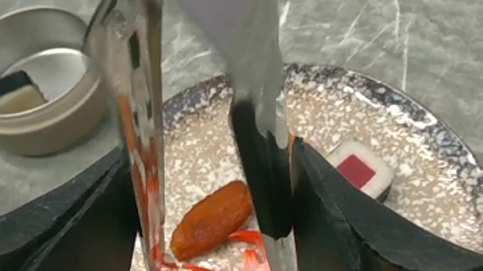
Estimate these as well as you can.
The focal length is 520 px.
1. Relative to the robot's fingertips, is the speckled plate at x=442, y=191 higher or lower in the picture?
lower
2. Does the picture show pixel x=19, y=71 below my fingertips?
no
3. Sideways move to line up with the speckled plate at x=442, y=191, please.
14.3 cm to the right
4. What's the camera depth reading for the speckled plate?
34.4 cm
